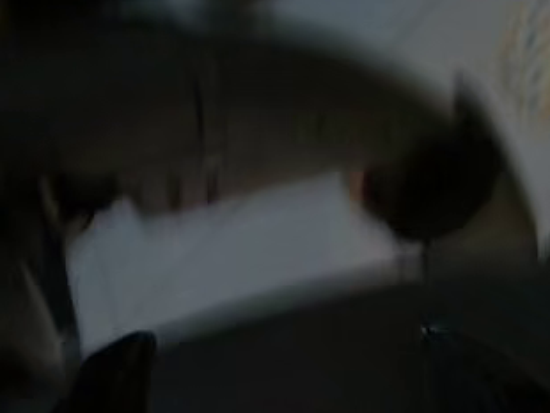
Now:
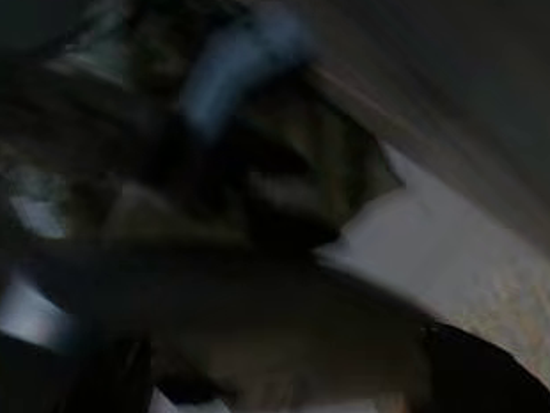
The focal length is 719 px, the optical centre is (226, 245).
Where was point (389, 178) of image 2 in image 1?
out of view
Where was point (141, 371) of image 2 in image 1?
on the gripper
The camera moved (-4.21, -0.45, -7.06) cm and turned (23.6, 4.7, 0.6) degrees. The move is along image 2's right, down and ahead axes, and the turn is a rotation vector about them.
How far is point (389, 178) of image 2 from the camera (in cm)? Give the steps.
Match in image 1: out of view, so can't triangulate
Estimated depth: about 98.4 cm
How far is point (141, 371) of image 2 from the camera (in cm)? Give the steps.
Match in image 1: it moves with the camera, so can't triangulate
Estimated depth: about 10.5 cm
